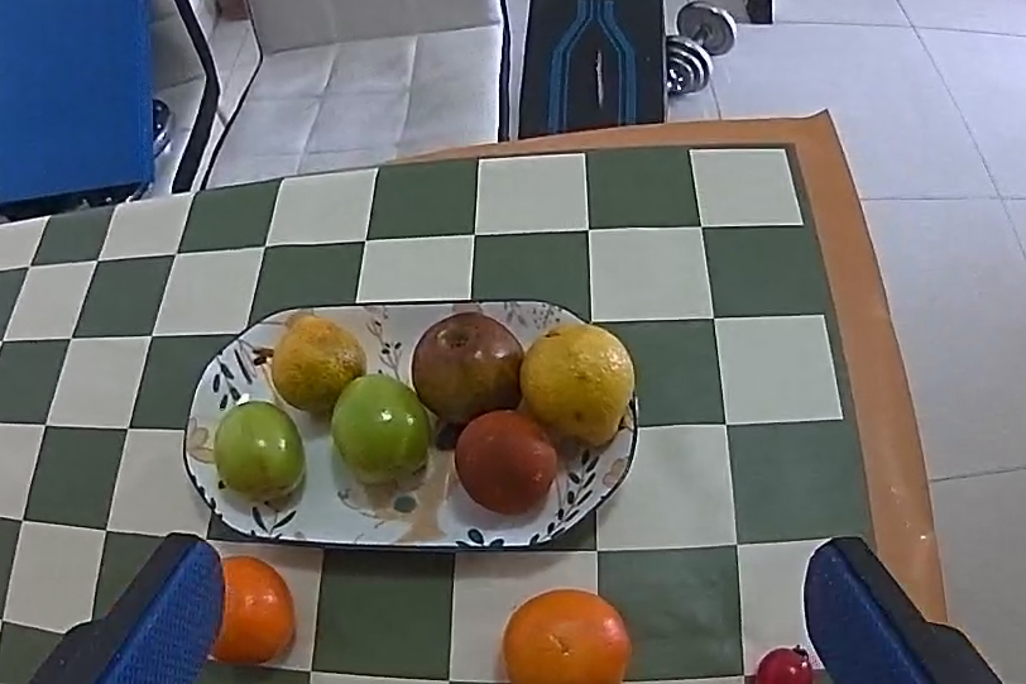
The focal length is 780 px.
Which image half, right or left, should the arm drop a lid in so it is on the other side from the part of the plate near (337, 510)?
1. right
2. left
1
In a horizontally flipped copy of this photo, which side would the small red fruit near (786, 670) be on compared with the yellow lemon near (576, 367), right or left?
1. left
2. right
1
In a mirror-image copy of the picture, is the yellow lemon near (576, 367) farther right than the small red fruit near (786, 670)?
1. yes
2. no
1
